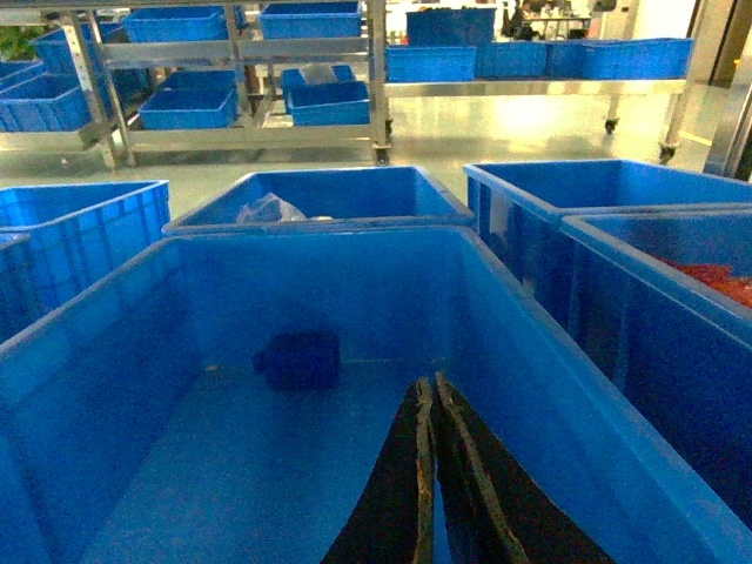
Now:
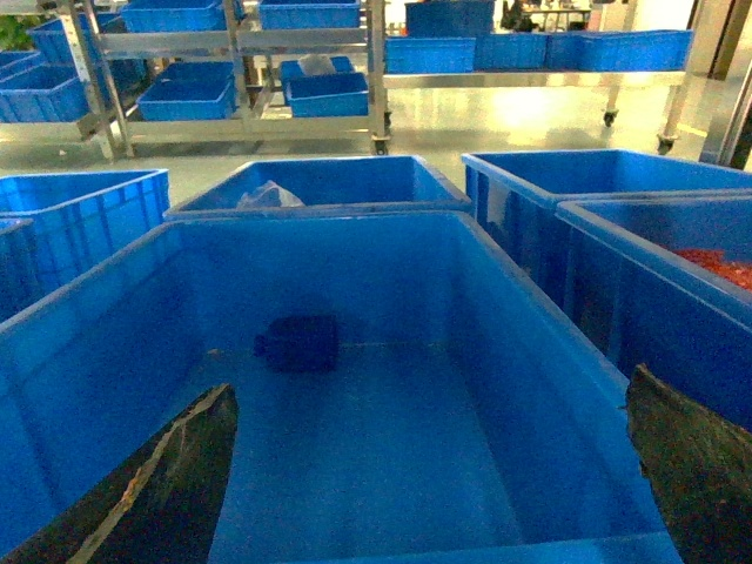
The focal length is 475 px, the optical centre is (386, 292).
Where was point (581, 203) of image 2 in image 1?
[585, 218]
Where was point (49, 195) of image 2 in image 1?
[49, 207]
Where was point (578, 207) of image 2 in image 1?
[582, 222]
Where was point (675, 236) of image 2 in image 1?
[681, 251]
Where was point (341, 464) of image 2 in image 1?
[342, 488]
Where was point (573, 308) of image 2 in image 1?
[579, 328]
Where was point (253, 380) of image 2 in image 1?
[252, 398]
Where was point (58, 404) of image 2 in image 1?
[50, 432]
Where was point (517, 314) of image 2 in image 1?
[523, 338]
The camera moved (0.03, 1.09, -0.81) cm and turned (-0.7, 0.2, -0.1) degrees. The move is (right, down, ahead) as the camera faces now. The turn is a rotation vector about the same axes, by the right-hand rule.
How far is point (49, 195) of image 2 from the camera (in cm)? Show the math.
Match in image 1: (49, 207)
Lens distortion: small
Corrected for the turn = (49, 207) rotated by (0.7, -0.2, 0.1) degrees = (46, 200)
Disparity in y = 200 - 195 = 5 px, too small to triangulate
Estimated depth ~ 93.8 cm
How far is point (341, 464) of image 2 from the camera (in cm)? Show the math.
Match in image 1: (342, 488)
Lens distortion: small
Corrected for the turn = (342, 488) rotated by (0.7, -0.2, 0.1) degrees = (340, 481)
Disparity in y = 481 - 464 = 17 px
Pixels from centre = 481 - 292 = 189 px
Depth = (focal length * move down - pixels from centre * move ahead) / disparity = (475 * 1.09 - 189 * (-0.81)) / 17 = (517.75 - (-153.09)) / 17 = 670.84 / 17 = 39.5 cm
